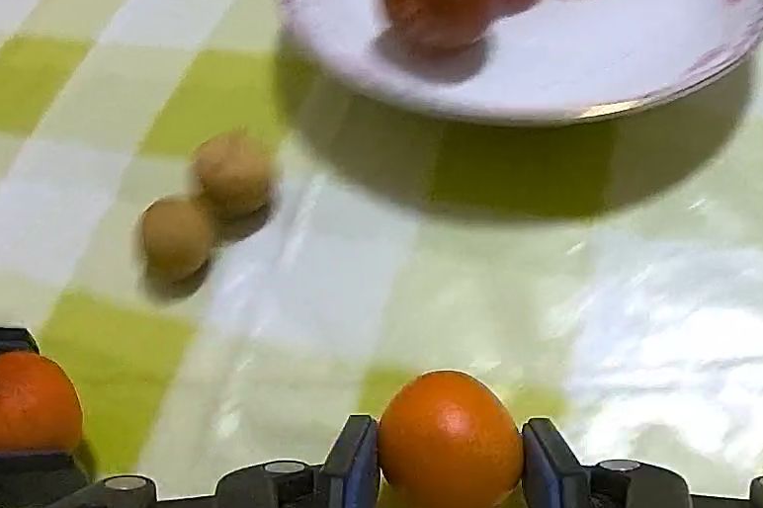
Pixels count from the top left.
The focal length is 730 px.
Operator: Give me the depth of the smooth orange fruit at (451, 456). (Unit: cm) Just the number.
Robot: 13
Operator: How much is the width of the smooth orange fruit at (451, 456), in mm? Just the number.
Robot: 29
